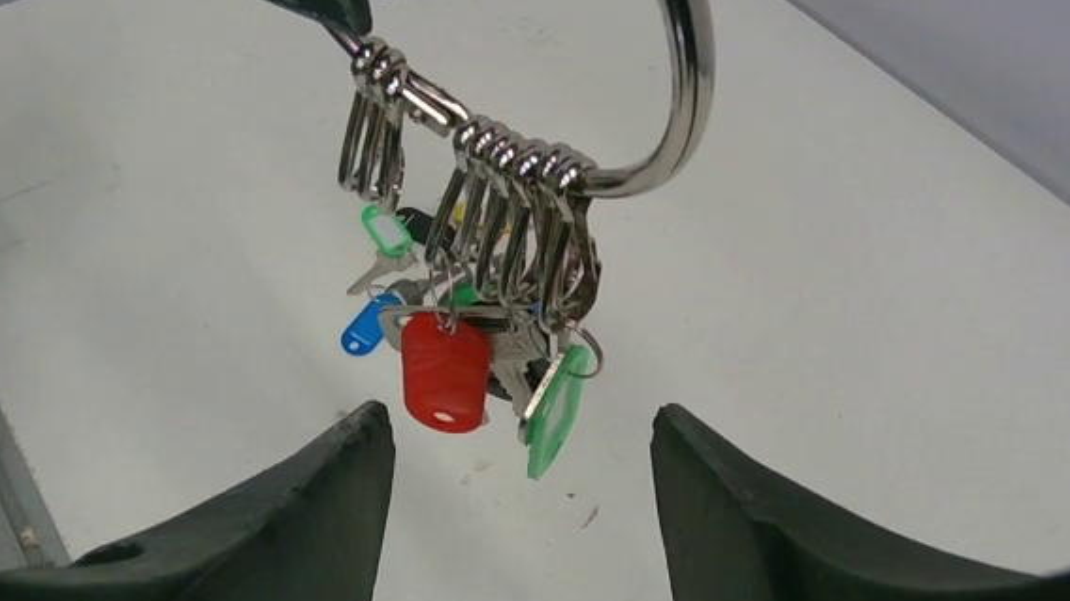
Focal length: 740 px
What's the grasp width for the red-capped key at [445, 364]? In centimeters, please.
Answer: Approximately 2.0 centimeters.
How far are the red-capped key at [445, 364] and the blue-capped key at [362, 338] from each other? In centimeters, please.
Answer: Roughly 28.9 centimeters in a straight line.
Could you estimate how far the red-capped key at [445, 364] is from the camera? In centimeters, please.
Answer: It's about 17.5 centimeters away.
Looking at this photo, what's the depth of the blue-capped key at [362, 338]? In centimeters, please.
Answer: I'd estimate 45.3 centimeters.
